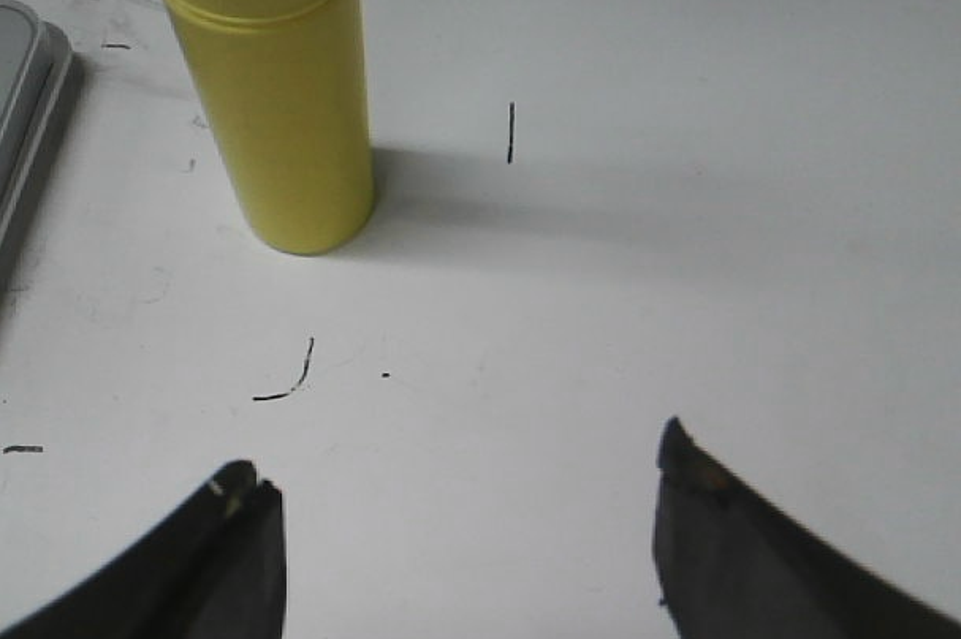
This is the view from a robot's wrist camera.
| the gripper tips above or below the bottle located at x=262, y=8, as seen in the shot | below |
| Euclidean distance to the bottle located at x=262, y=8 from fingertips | 17.1 centimetres |
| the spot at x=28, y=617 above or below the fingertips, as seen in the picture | below |
